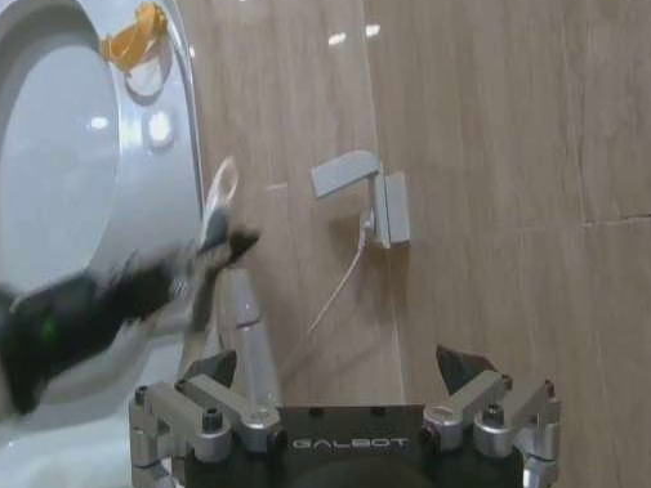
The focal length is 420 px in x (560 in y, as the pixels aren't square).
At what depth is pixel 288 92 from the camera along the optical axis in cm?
82.8

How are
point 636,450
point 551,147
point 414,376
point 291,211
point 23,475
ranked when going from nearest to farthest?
point 636,450 < point 551,147 < point 23,475 < point 414,376 < point 291,211

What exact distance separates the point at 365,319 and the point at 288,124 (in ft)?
1.062

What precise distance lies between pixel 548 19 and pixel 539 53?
0.019 metres

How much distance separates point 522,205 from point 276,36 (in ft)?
2.031

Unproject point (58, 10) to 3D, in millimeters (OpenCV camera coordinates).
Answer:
(-344, -226, 529)

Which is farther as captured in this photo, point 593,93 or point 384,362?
point 384,362

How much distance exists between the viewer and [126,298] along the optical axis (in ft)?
1.012

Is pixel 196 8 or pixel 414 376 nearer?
pixel 414 376

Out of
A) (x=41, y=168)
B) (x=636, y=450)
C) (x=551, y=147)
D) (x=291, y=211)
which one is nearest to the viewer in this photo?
(x=636, y=450)

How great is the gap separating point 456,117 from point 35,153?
515mm

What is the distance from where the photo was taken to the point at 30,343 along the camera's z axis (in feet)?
0.890

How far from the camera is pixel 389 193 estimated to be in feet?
2.232

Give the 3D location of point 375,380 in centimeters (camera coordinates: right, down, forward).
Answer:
(9.3, 18.8, 77.1)

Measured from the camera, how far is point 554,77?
0.294 m

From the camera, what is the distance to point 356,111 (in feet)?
2.733

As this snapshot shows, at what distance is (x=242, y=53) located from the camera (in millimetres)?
823

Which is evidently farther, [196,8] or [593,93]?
[196,8]

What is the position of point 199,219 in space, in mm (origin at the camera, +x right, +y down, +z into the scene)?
(-133, -19, 441)

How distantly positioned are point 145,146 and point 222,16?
451 millimetres

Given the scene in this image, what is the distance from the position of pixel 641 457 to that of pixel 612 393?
3.0cm

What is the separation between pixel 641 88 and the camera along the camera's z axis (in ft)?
0.746

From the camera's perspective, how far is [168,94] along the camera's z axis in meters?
0.468
